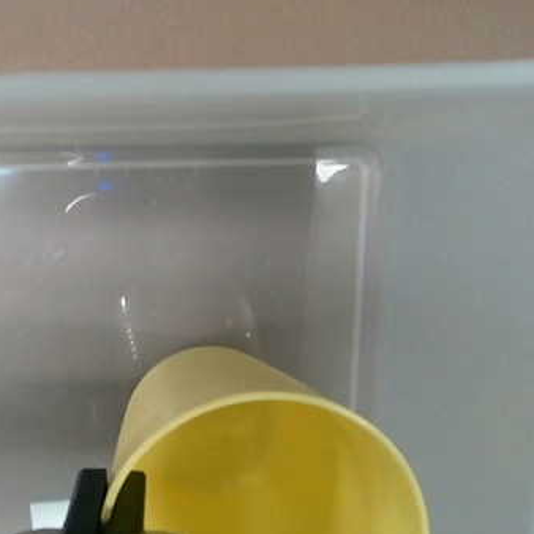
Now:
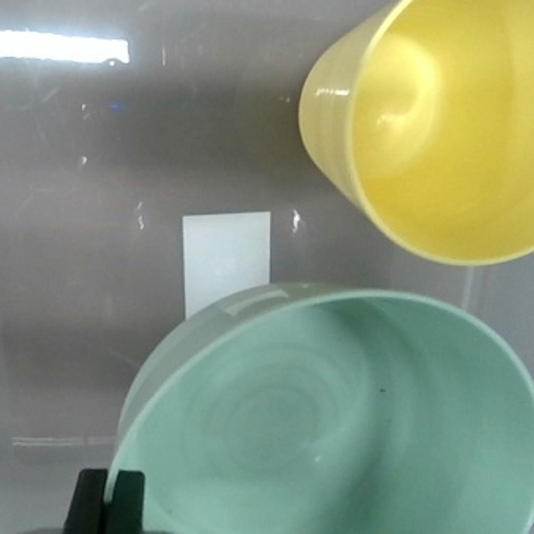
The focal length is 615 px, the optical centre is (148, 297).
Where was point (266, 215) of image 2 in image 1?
hidden
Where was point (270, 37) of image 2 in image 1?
[107, 330]
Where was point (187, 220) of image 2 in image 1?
[35, 507]
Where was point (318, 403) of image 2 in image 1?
out of view
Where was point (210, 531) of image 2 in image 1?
out of view
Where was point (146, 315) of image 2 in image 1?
out of view
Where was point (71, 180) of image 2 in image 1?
out of view
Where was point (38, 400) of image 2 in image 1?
out of view
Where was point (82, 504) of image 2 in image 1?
on the gripper
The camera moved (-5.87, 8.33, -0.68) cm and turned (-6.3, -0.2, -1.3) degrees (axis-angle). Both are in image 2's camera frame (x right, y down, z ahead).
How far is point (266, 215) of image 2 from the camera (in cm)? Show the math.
Match in image 1: hidden, so can't triangulate
Depth by eye ≈ 24.5 cm
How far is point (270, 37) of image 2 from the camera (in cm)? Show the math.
Match in image 1: (107, 330)
Lens distortion: small
Corrected for the turn = (107, 330) rotated by (6.3, 0.2, 1.3) degrees = (109, 261)
Disparity in y = 261 − 37 = 224 px
Pixels from centre = 261 − 297 = -36 px
Depth = (focal length × move down − pixels from centre × move ahead) / disparity = (615 × 8.33 − (-36) × (-0.68)) / 224 = (5122.95 − 24.48) / 224 = 5098.47 / 224 = 22.8 cm
